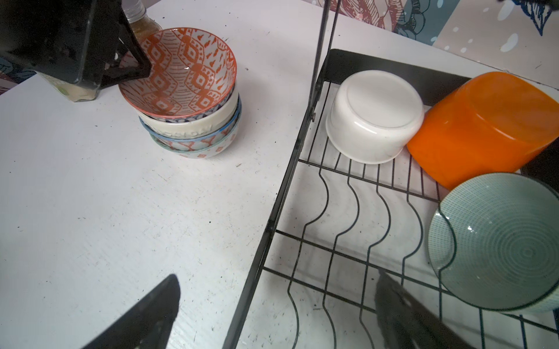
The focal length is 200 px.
Operator: Right or left — which way should the gripper go to line up with the teal bowl at column 499, row 241?
Robot: right
Operator: To reach the cream bowl at column 194, row 123 in this image, which way should the teal bowl at column 499, row 241 go vertically?
Robot: up
Operator: To get the white bowl at column 375, row 115 to the horizontal middle of the wrist-camera image, which way does it need to be moved sideways?
Robot: left
